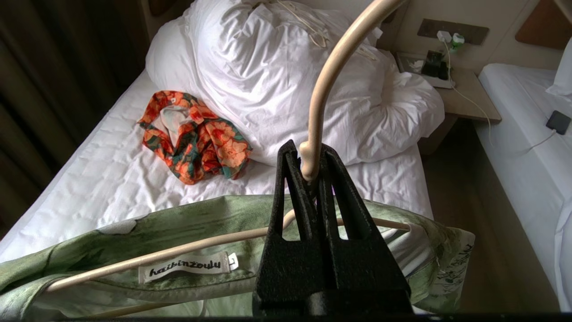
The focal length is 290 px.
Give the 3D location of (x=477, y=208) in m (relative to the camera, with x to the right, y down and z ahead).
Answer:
(1.116, 0.269, 1.670)

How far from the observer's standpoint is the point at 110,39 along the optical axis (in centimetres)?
172.3

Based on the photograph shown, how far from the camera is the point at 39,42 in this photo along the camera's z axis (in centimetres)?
135.1

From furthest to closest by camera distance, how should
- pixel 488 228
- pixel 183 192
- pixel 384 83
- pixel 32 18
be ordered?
pixel 488 228 > pixel 32 18 > pixel 384 83 > pixel 183 192

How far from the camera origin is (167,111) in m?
0.99

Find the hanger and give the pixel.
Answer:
[319, 96]

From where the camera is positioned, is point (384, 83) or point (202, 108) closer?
point (202, 108)

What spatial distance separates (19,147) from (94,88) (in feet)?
1.83

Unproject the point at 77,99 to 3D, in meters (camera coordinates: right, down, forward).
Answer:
(-1.151, -0.350, 1.582)

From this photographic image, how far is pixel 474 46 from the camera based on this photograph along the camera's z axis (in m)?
1.54

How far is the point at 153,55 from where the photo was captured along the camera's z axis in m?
1.13

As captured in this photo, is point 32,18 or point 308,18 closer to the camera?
point 308,18

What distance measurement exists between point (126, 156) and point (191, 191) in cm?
25.9

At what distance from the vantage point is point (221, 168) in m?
0.90

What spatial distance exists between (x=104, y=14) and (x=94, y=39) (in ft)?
0.53

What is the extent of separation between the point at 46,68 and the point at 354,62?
1.47m

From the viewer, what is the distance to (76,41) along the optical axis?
1496 millimetres

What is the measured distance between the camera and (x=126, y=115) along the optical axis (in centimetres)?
106.2
